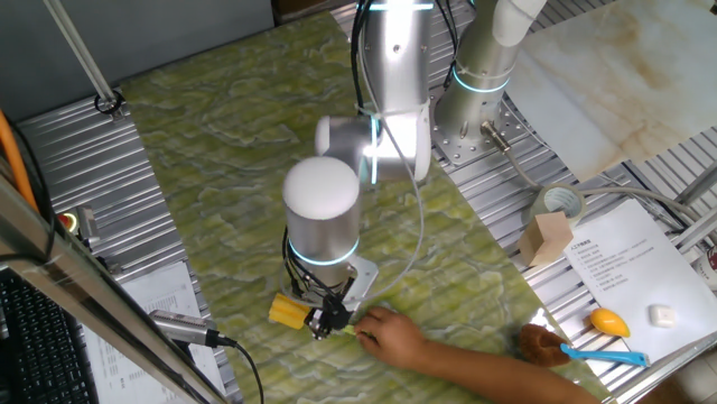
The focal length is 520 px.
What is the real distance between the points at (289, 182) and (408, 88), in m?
0.213
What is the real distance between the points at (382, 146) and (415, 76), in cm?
10.2
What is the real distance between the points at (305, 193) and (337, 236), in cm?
9.3
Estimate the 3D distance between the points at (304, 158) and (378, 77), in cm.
16.1
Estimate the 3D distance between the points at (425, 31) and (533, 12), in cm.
39.7
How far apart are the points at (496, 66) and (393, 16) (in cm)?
47.6
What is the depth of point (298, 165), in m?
0.604
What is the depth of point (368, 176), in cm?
70.6
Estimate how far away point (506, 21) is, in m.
0.938
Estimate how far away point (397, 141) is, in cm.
70.8
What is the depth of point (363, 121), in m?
0.722
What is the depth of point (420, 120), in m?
0.706
